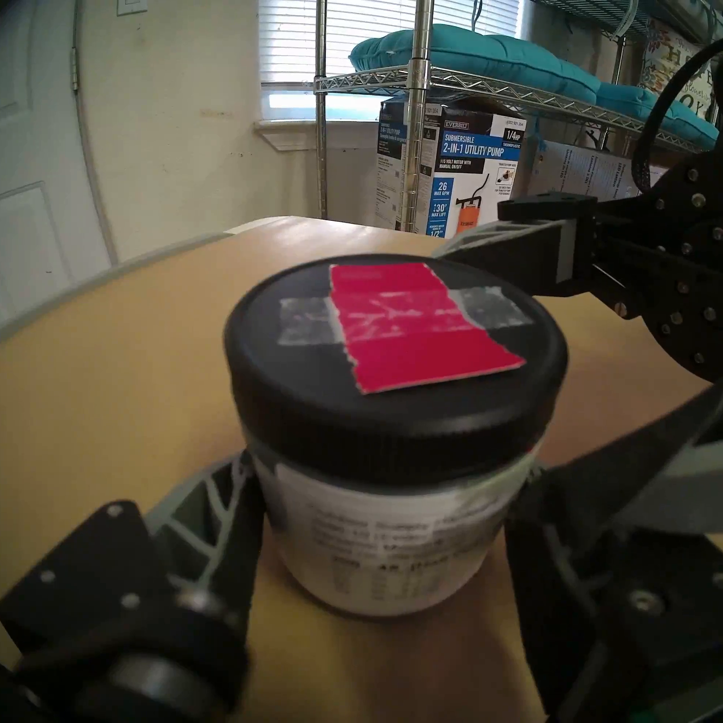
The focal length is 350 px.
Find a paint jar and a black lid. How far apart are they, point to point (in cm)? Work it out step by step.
Paint jar: pixel (390, 490), depth ~ 6.0 cm
Black lid: pixel (299, 400), depth ~ 5.6 cm
Offset in the image plane ~ 2.2 cm
Depth offset = 6.0 - 5.6 = 0.4 cm
Distance = sqrt(offset in the image plane**2 + depth offset**2) = sqrt(2.2**2 + 0.4**2) = 2.2 cm
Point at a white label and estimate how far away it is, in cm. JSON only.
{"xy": [370, 553], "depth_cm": 7.1}
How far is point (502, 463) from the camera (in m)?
0.064
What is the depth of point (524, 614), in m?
0.074
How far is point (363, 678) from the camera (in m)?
0.082
